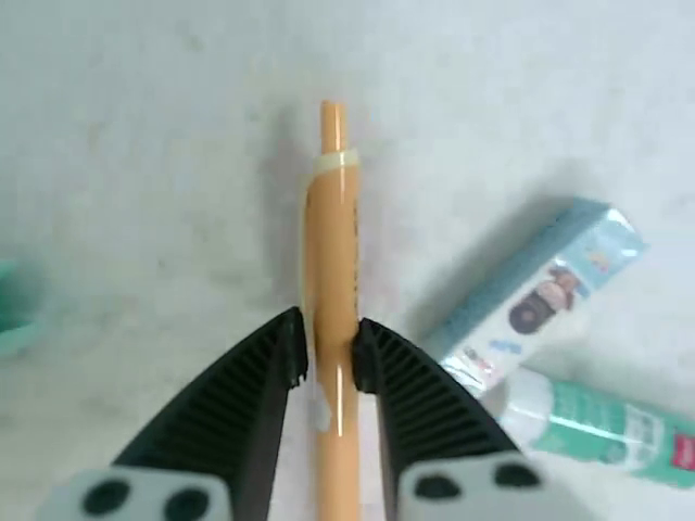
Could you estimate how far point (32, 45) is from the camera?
0.126 metres

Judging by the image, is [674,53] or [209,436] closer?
[209,436]

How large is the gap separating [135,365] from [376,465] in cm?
7.9

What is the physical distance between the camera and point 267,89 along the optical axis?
5.14 inches

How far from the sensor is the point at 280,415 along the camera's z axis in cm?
11.1

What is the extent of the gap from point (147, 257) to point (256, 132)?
4.7 cm

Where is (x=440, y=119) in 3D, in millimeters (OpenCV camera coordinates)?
(22, -38, 133)

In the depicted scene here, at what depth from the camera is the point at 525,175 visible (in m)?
0.136

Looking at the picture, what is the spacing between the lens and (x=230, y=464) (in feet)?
0.276

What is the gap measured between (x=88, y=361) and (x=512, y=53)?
0.483 feet

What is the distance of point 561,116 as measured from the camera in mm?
133

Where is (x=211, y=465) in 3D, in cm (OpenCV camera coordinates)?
(-2.5, 3.5, 8.3)

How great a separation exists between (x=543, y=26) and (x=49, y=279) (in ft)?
0.498

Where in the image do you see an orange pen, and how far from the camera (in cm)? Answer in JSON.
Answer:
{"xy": [331, 250], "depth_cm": 11.5}

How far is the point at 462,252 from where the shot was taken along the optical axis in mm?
140

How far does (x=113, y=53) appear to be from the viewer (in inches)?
5.00

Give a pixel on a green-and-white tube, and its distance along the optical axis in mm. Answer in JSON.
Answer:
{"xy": [608, 429], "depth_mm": 125}

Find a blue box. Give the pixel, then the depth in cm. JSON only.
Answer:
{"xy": [543, 299], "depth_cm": 11.6}

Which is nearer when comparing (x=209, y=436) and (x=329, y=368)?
(x=209, y=436)
